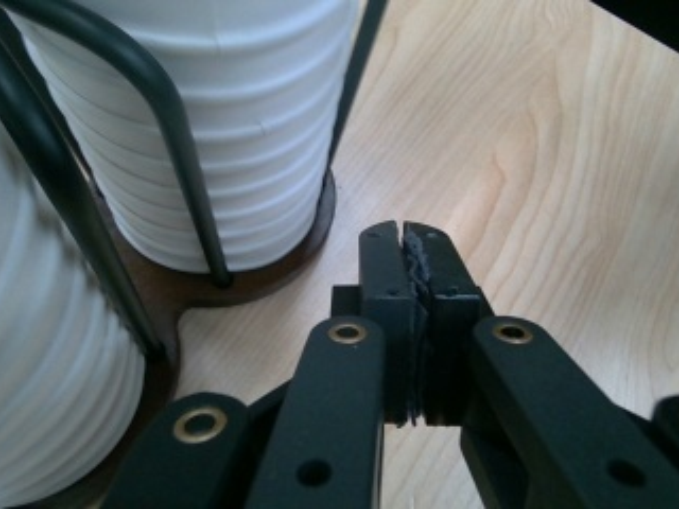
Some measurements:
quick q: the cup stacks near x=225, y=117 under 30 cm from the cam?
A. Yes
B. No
A
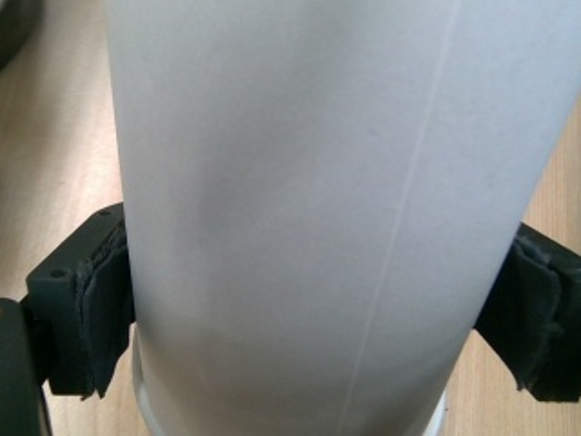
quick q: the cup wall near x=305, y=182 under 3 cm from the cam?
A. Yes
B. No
B
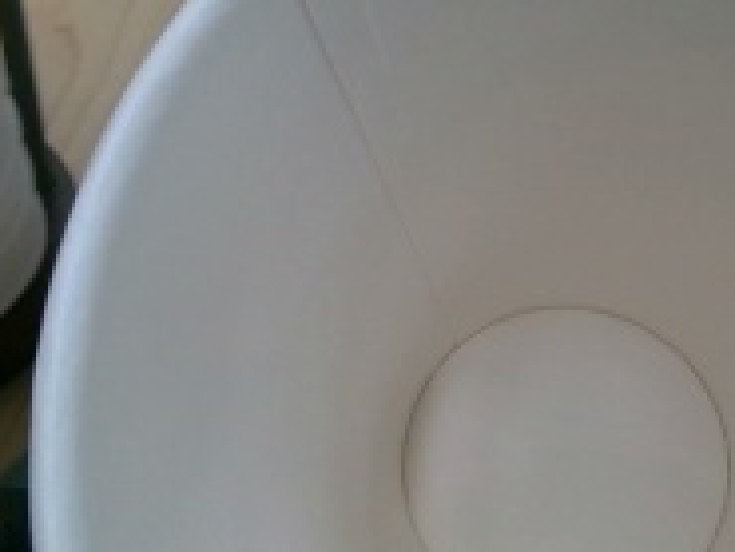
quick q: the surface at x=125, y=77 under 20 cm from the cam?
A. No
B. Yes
A
